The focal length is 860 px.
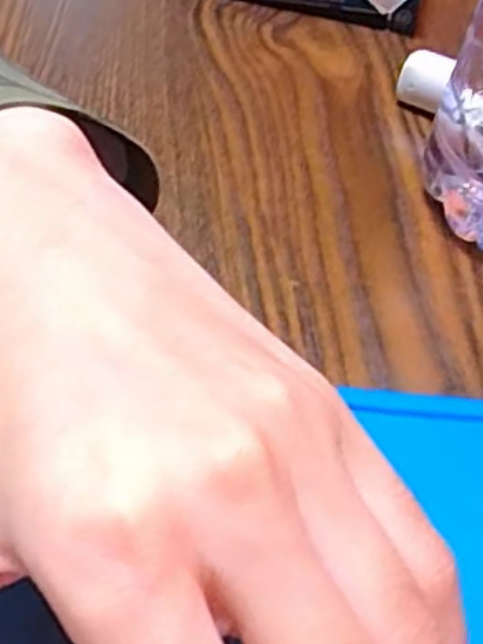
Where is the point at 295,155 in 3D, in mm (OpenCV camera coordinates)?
(19, -59, 302)

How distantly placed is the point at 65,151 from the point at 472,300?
5.35 inches

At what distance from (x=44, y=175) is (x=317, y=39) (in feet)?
0.711

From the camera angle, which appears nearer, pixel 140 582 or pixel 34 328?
pixel 140 582

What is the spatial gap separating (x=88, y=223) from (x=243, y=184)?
12.7 centimetres

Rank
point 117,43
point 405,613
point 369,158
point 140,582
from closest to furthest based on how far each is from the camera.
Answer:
point 140,582 → point 405,613 → point 369,158 → point 117,43

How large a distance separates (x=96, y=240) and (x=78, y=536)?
6.5 centimetres

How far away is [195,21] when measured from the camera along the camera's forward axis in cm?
35.7

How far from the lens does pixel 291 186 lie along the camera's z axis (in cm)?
29.1

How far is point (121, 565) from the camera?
0.389 feet

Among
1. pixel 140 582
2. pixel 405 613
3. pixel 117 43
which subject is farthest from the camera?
pixel 117 43

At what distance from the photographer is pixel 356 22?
369 mm

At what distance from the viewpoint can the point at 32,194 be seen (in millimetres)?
169

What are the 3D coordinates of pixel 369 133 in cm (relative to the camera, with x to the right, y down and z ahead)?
(4.8, -7.0, 31.6)

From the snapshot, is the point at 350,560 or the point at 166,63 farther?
the point at 166,63

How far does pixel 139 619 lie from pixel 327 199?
19.3cm

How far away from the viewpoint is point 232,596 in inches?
4.99

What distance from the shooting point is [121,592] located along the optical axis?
0.118 metres

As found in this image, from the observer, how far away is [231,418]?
132mm

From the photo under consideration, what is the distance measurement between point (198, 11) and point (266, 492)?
11.27 inches

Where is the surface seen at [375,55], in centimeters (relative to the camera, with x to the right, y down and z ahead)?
(5.5, -11.0, 34.9)

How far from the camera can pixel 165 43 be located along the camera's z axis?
0.341m

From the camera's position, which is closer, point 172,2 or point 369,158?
point 369,158
